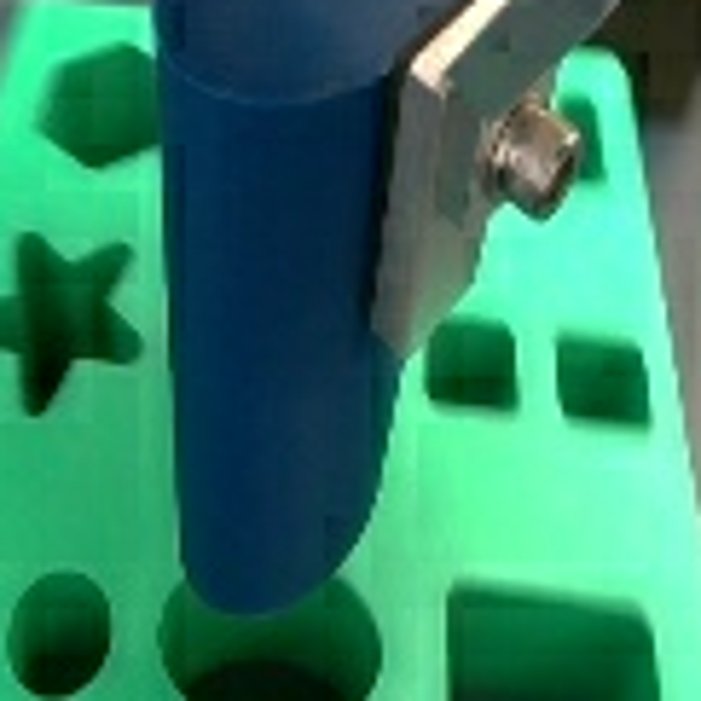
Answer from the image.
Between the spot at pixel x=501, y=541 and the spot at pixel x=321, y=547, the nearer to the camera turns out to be the spot at pixel x=321, y=547.
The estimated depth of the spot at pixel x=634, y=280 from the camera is 11.7 inches.
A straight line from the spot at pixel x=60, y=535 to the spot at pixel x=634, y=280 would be 7.3 inches long.
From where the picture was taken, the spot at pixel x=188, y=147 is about 4.7 inches away.
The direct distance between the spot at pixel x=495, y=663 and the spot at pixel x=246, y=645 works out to 2.8 inches.
